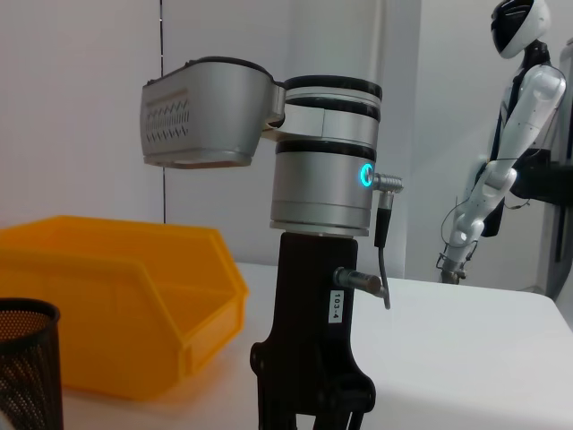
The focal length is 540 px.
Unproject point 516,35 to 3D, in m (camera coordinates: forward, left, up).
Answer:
(1.888, -0.806, 0.624)

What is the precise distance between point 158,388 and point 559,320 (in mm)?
478

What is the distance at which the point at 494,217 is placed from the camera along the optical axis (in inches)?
76.21

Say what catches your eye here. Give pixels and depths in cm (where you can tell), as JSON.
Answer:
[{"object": "black mesh pen holder", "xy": [28, 366]}, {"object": "orange bin", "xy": [117, 296], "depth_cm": 41.5}]

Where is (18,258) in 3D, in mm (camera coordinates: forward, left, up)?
(434, 207, -32)

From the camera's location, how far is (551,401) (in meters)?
0.455

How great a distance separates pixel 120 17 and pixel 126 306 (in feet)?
1.647

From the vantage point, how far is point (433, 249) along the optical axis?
8.470 feet

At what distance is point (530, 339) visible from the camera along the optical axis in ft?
1.934

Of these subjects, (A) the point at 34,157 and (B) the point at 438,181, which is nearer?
(A) the point at 34,157

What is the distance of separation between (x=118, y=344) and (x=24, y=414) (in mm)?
114

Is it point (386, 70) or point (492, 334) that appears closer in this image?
point (492, 334)

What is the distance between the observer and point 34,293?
0.442 m

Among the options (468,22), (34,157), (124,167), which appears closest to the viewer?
(34,157)

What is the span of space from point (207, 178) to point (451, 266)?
1.296 m

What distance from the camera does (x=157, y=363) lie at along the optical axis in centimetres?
41.7

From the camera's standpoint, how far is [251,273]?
2.687ft

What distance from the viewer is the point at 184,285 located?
0.540 m
